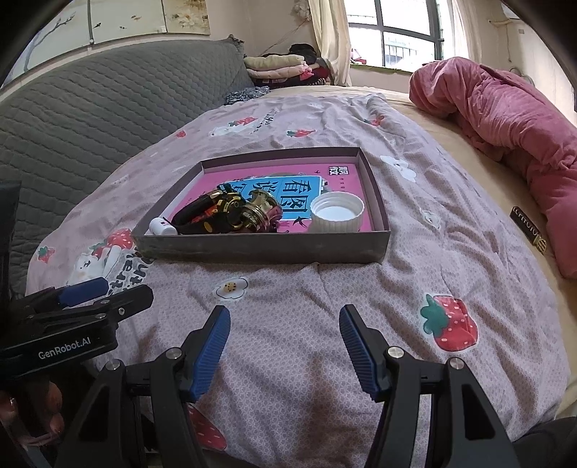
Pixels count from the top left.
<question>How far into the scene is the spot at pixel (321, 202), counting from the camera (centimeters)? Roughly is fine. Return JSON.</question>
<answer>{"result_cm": 21}</answer>
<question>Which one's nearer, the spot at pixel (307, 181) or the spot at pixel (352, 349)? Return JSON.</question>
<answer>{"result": "spot at pixel (352, 349)"}</answer>
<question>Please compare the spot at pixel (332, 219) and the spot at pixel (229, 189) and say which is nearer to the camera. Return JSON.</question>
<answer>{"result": "spot at pixel (332, 219)"}</answer>
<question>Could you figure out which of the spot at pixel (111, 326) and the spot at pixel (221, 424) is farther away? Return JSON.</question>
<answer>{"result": "spot at pixel (221, 424)"}</answer>
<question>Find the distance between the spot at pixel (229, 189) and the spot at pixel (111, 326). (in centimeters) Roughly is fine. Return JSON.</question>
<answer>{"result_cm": 24}</answer>
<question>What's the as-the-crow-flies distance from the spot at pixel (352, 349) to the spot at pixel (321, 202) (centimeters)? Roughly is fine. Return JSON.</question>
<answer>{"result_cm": 15}</answer>
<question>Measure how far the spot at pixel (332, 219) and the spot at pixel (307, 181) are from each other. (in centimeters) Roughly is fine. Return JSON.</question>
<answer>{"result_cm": 14}</answer>
